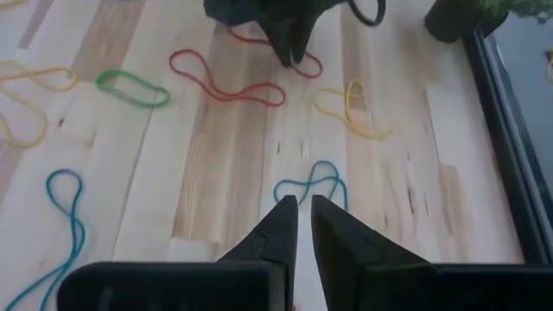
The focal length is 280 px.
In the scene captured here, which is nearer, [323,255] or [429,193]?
[323,255]

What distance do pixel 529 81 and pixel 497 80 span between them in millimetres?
2153

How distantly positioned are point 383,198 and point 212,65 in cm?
25.3

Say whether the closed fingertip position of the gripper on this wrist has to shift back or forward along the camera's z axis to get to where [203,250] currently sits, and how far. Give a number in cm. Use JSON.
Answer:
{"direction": "forward", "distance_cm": 14.7}

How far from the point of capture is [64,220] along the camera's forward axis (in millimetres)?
238

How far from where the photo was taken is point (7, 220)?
229 mm

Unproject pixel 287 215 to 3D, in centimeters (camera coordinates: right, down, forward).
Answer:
(0.3, 1.7, 8.5)

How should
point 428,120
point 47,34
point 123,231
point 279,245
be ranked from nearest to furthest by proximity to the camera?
point 279,245 → point 123,231 → point 47,34 → point 428,120

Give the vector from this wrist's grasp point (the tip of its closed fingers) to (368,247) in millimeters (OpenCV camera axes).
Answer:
(11, 2, -44)

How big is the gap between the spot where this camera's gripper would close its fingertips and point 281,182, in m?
0.19

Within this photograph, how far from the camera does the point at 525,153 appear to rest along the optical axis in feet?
1.26

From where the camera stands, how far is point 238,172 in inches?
11.49

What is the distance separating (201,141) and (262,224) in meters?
0.23

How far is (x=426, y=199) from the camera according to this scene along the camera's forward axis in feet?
1.10

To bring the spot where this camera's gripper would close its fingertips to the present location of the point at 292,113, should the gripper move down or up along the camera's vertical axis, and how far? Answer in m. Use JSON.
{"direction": "up", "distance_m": 0.072}

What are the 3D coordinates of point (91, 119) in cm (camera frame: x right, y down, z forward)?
(-18.5, -3.8, 27.6)

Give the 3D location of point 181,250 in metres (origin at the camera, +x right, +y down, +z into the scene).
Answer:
(-0.087, 0.083, 0.251)

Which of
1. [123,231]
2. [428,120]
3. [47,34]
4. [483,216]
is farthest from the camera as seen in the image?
[428,120]

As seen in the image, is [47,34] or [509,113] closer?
[47,34]

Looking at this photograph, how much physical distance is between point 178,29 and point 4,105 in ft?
0.63

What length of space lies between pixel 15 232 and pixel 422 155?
424 mm

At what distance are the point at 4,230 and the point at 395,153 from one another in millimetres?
394

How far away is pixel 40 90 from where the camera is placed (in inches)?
10.84

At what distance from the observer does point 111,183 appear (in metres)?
0.26

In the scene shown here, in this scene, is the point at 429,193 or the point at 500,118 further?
the point at 500,118

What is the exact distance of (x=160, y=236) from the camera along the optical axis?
25.2cm

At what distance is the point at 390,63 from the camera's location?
0.41 m
